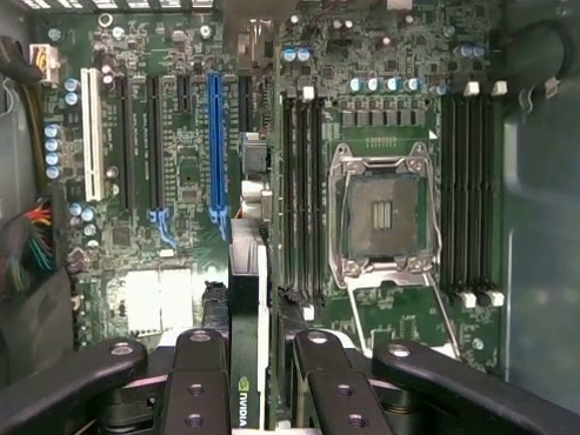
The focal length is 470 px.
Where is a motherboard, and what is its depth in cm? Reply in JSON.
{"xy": [366, 128], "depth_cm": 32.3}
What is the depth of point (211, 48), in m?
0.313
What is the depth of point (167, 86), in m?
0.313
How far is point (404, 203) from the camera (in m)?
0.327
